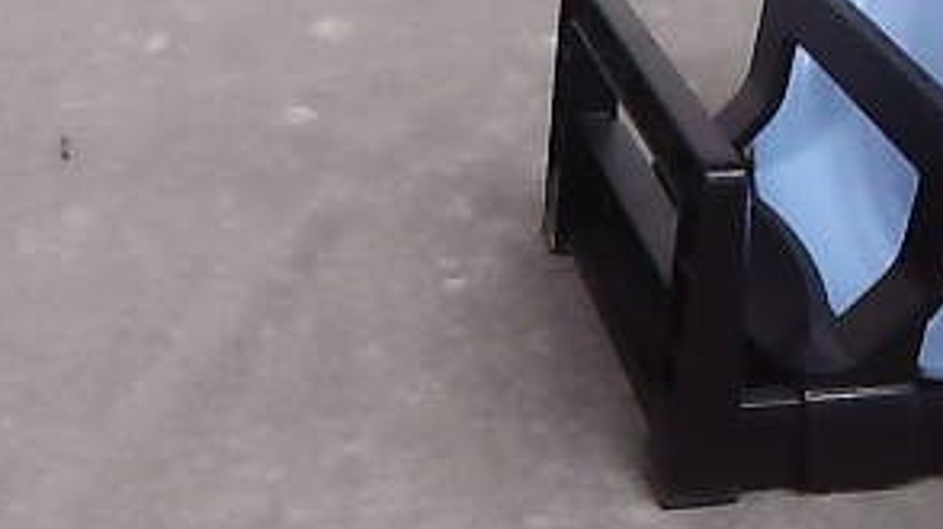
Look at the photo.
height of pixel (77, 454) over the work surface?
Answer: 0.0 inches
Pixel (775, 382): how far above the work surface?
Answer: 0.8 inches
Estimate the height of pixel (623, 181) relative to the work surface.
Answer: 1.6 inches
